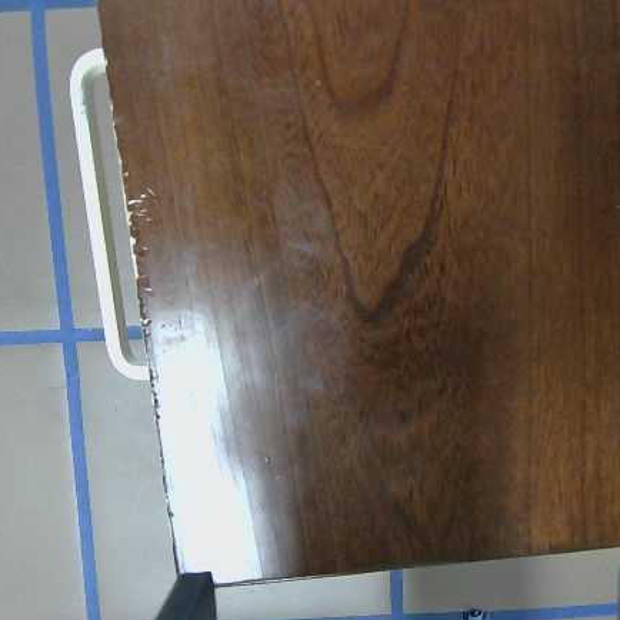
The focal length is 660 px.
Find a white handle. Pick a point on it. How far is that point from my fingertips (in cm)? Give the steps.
Where the fingertips would meet: pixel (412, 583), depth ≈ 16.0 cm
White handle: pixel (89, 70), depth ≈ 33.2 cm
Ahead = object depth − fingertip depth = 33.2 − 16.0 = 17.2 cm
Right of the fingertips ≈ -14.9 cm
Down from the fingertips ≈ -19.6 cm
Straight-line distance = √(ahead² + right² + down²) = √(17.2² + (-14.9)² + (-19.6)²) = 30.0 cm
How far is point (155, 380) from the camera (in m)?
0.293
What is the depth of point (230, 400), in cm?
29.5
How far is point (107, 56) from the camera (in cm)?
27.6
